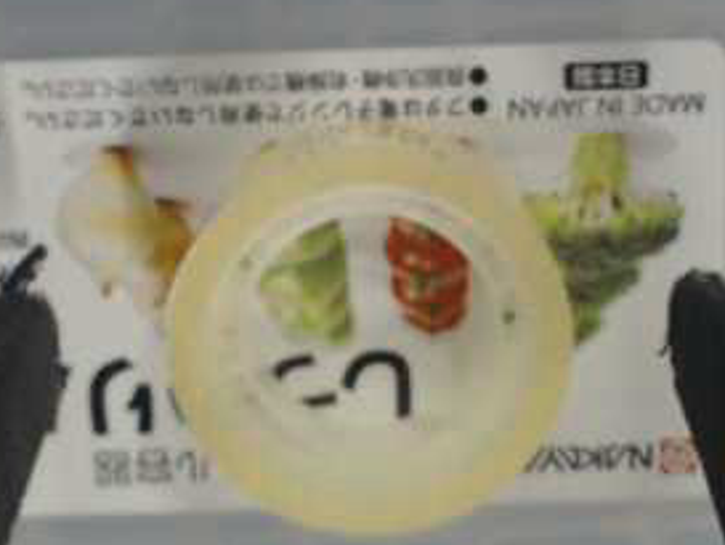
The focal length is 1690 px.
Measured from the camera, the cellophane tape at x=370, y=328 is 19.0 centimeters away.
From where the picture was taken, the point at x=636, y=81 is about 18.2 centimeters away.
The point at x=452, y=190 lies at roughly 17.6 centimeters from the camera.
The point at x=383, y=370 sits 19.1 centimeters from the camera.
